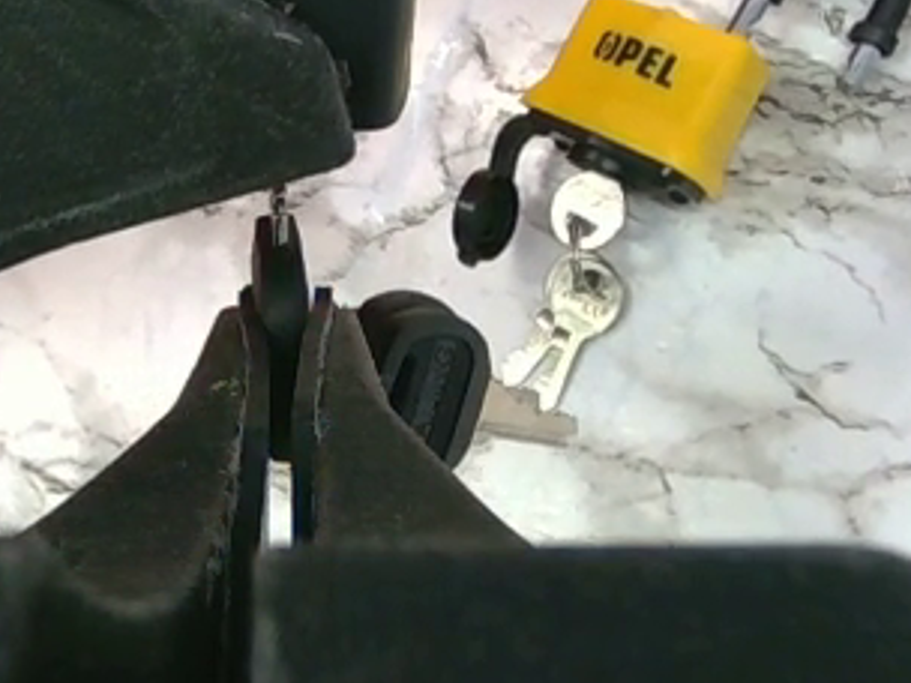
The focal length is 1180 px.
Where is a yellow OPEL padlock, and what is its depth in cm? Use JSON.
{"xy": [648, 97], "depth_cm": 26.6}
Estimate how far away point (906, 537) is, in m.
0.250
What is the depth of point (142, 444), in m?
0.100
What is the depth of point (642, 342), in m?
0.287
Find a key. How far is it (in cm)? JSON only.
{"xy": [582, 286], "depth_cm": 29.3}
